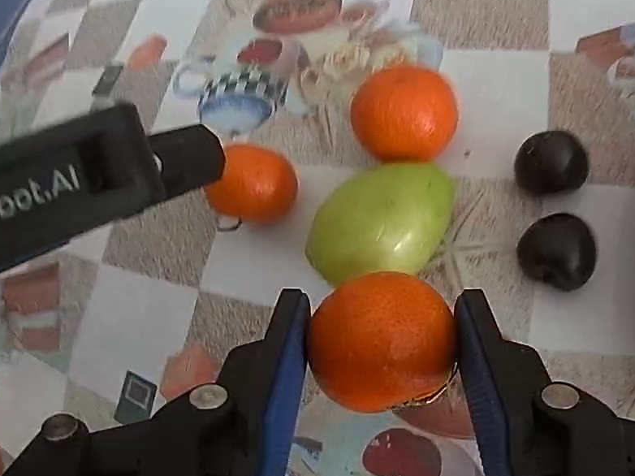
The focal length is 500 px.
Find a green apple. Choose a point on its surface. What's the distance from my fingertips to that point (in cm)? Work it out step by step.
Where the fingertips would meet: pixel (381, 313), depth ≈ 12.9 cm
Green apple: pixel (386, 220), depth ≈ 15.4 cm
Forward = object depth - fingertip depth = 15.4 - 12.9 = 2.5 cm
Right of the fingertips ≈ 0.2 cm
Down from the fingertips ≈ -2.3 cm
Straight-line distance = √(forward² + right² + down²) = √(2.5² + 0.2² + (-2.3)²) = 3.4 cm
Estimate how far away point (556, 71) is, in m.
0.197
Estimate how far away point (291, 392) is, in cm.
9.3
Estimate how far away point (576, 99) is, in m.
0.189
